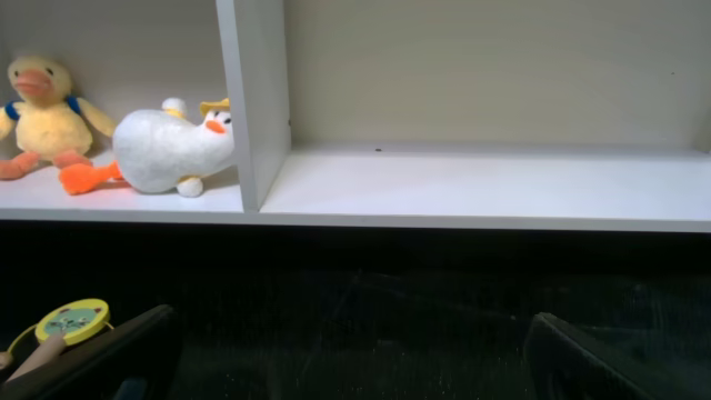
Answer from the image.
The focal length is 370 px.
To grab the white goose plush seen at column 167, row 150 from the side while staying clear of the yellow duck plush seen at column 46, row 117, approach from its right or left side, camera's view? right
If a crop box centered on the white goose plush seen at column 167, row 150 were slid until it was centered on the yellow duck plush seen at column 46, row 117, would it slide left or right? left
Would shifting the gripper to the left, as the camera sees it, shrink its sideways misalignment with the rattle drum? yes
Which side of centre would the rattle drum appear on in a copy of this photo wrongly mirrored left-to-right once, left or right? right
